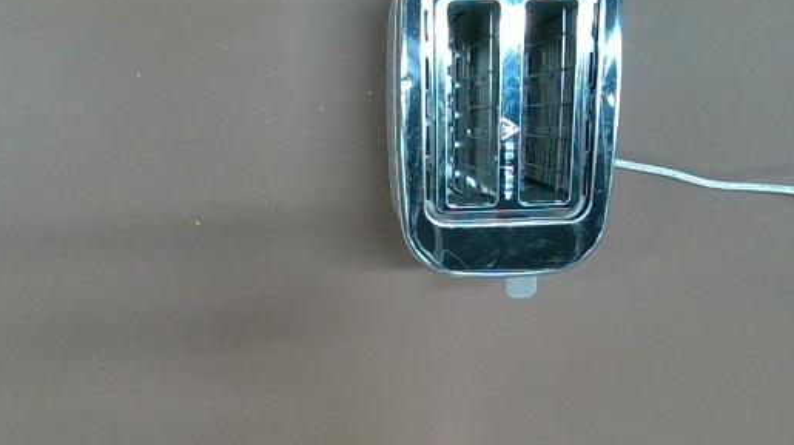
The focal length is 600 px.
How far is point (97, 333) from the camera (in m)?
0.638
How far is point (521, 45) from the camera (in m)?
0.400
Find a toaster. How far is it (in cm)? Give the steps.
Position in the image: (506, 93)
Edges: (389, 107), (620, 99)
Size in pixels = sqrt((620 - 389)**2 + (107 - 99)**2) = 231 px
Real size ~ 15.9 cm
Distance from the camera = focal length * real size / size in pixels = 600 * 15.9 / 231 = 41.3 cm
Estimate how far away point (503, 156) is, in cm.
41.6
